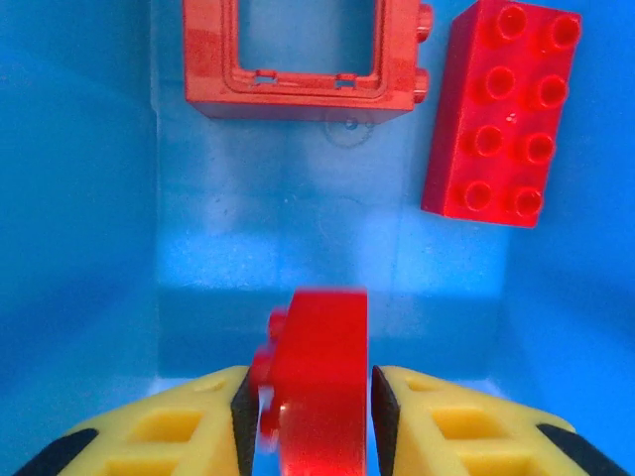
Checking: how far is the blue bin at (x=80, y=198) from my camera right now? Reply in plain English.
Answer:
0.083 meters from the camera.
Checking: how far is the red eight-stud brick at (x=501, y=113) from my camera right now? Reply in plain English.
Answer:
0.115 meters from the camera.
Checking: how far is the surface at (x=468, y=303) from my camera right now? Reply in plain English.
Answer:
0.146 meters from the camera.
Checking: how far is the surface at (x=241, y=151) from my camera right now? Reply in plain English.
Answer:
0.128 meters from the camera.
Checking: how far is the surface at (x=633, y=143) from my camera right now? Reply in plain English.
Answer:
0.098 meters from the camera.
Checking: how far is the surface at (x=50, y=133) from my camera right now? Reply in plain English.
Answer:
0.072 meters from the camera.
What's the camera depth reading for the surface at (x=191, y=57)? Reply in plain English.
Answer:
Maybe 0.092 meters.
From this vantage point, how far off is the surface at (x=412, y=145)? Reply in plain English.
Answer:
Close to 0.132 meters.
